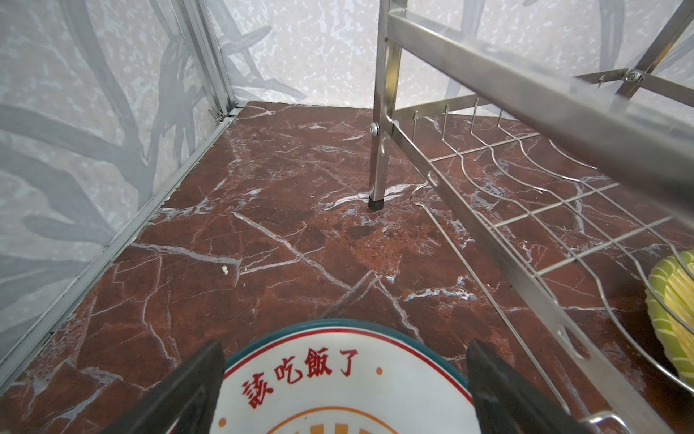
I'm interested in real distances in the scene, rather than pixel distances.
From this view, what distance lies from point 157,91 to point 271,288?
0.315 meters

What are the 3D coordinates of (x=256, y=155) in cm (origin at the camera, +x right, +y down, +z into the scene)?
(-11.2, -7.2, 30.8)

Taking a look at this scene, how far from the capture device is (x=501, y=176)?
27.9 centimetres

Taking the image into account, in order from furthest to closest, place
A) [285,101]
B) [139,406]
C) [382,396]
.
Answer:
[285,101] > [382,396] > [139,406]

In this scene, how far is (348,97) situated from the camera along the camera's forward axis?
0.418m

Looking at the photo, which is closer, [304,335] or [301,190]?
[304,335]

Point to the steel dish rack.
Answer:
[526, 124]

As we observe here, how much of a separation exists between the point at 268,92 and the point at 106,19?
20.7 centimetres

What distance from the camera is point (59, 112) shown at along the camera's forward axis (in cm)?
23.0

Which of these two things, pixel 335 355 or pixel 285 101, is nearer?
pixel 335 355

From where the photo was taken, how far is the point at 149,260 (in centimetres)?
21.0

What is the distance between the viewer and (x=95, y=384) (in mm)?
151

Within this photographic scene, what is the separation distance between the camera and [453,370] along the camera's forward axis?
13.5 centimetres

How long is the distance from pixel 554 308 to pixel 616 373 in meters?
0.023

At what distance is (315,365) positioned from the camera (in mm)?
145

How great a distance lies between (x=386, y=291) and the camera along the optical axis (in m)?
0.191

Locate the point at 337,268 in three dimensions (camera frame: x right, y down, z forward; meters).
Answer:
(-0.007, 0.041, 0.204)

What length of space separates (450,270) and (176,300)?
219mm
